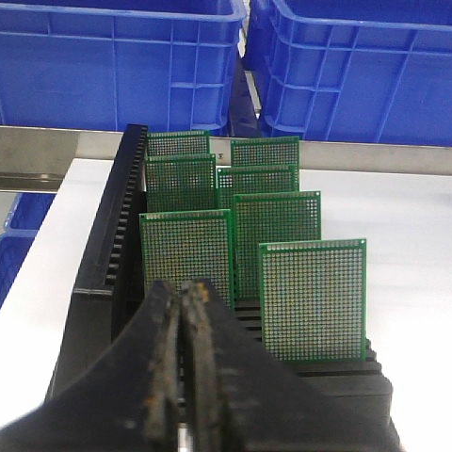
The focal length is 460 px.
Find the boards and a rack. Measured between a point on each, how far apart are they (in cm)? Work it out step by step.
Boards: at (312, 298), depth ≈ 27.2 cm
Rack: at (107, 265), depth ≈ 24.2 cm
Difference in the image plane ≈ 11.8 cm
Depth difference = 27.2 - 24.2 = 3.0 cm
Total distance = sqrt(difference in the image plane^2 + depth difference^2) = sqrt(11.8^2 + 3.0^2) = 12.2 cm
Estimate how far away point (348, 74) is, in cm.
53.4
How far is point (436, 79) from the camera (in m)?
0.538
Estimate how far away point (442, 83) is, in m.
0.541
